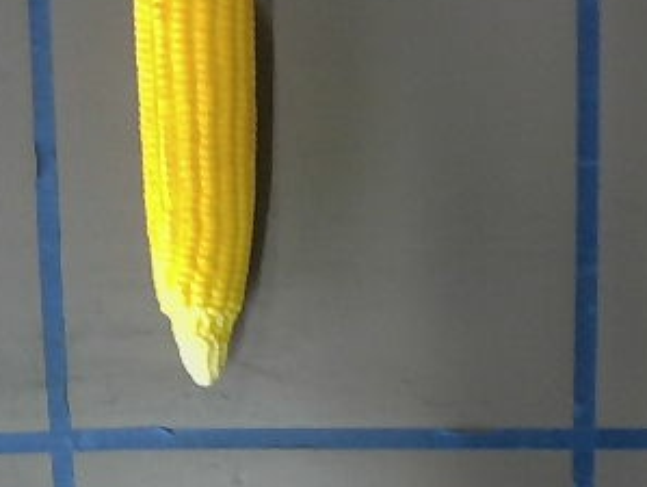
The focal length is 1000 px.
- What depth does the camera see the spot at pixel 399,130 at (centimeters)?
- approx. 44.4 cm
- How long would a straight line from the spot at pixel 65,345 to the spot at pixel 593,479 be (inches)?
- approx. 9.7 in
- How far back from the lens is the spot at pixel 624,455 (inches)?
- approx. 17.4 in
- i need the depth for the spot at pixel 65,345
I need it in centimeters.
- approx. 45.3 cm
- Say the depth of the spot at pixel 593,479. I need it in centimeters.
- approx. 44.2 cm
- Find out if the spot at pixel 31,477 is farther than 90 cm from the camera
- no
